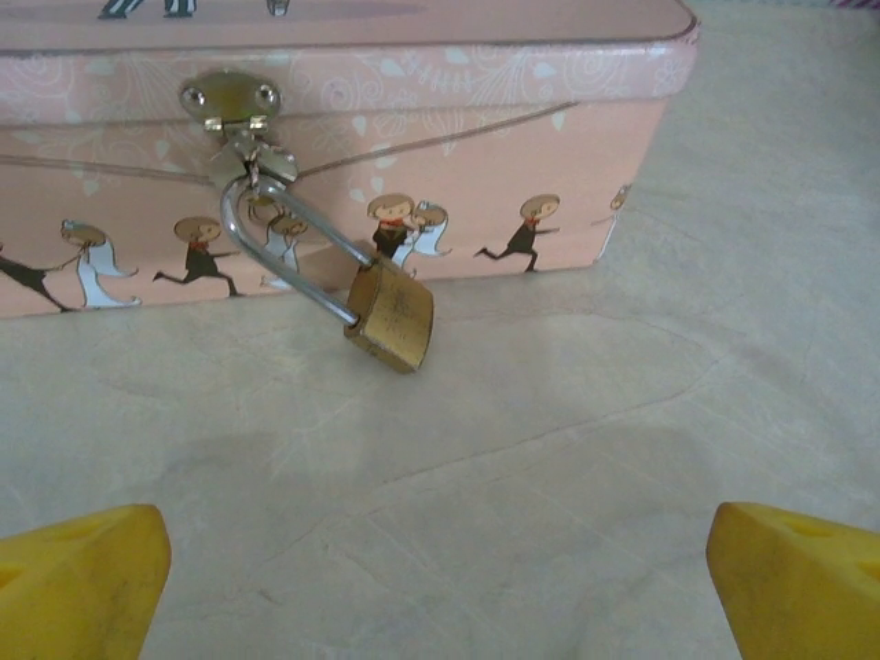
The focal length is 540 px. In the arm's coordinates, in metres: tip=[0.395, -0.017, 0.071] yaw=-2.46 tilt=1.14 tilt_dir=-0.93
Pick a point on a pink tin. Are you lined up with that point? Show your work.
Pink tin: at (469, 138)
Where the gripper would land if it went straight down: (421, 605)
Error right in the image ~ 0.009 m
Error up in the image ~ 0.102 m
Image right, in the arm's axes = (cos(yaw), sin(yaw)) = (cos(-2.46), sin(-2.46)) = (-0.777, -0.630)
Image up, in the arm's axes = (-sin(yaw), cos(yaw)) = (0.630, -0.777)
Move = error right * image right + error up * image up = 0.009 * (-0.777, -0.630) + 0.102 * (0.630, -0.777) = (0.057, -0.085) m
Goal = tip + move = (0.395, -0.017) + (0.057, -0.085) = (0.452, -0.102) m
Distance to move = sqrt(0.057**2 + (-0.085)**2) = 0.102 m
Lined up (within 0.02 m)? 0.102 >= 0.02, so no
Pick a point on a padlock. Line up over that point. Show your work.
Padlock: at (387, 315)
Where the gripper would land if it went straight down: (421, 605)
Error right in the image ~ -0.012 m
Error up in the image ~ 0.073 m
Image right, in the arm's axes = (cos(yaw), sin(yaw)) = (cos(-2.46), sin(-2.46)) = (-0.777, -0.630)
Image up, in the arm's axes = (-sin(yaw), cos(yaw)) = (0.630, -0.777)
Move = error right * image right + error up * image up = -0.012 * (-0.777, -0.630) + 0.073 * (0.630, -0.777) = (0.055, -0.049) m
Goal = tip + move = (0.395, -0.017) + (0.055, -0.049) = (0.450, -0.066) m
Distance to move = sqrt(0.055**2 + (-0.049)**2) = 0.074 m
Already lined up (within 0.02 m)? 0.074 >= 0.02, so no
